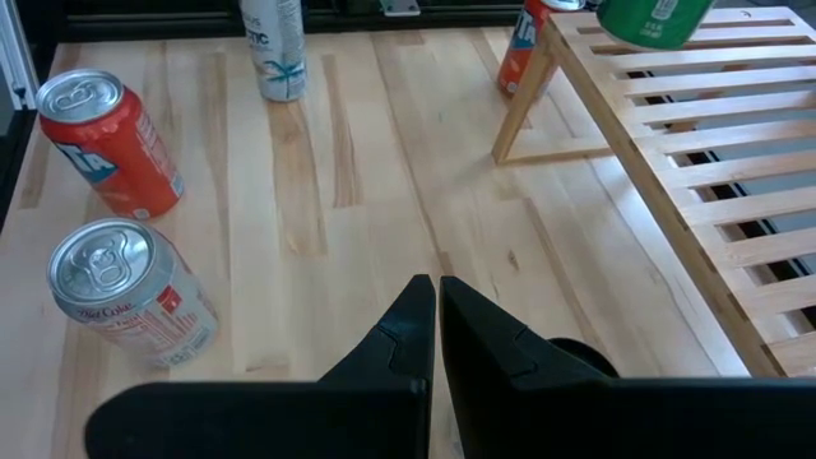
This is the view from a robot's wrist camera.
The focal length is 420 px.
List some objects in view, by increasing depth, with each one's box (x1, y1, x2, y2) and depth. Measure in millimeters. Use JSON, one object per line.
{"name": "silver soda can", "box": [47, 218, 218, 367], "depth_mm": 230}
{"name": "red soda can", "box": [37, 69, 184, 219], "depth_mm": 288}
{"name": "wooden slatted rack", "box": [493, 8, 816, 376], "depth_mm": 310}
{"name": "silver soda can", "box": [240, 0, 306, 102], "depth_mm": 401}

